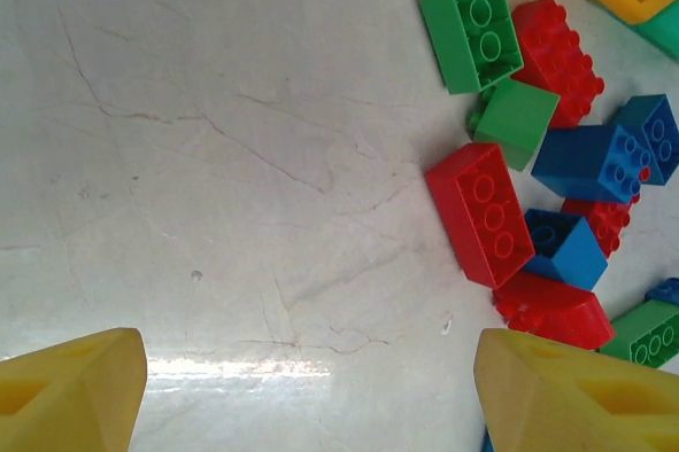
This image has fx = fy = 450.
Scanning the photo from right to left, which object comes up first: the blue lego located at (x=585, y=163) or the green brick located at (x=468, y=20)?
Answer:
The blue lego
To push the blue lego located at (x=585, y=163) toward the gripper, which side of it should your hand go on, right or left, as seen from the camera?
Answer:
Right
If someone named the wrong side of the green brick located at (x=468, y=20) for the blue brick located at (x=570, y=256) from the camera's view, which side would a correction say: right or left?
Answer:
Right
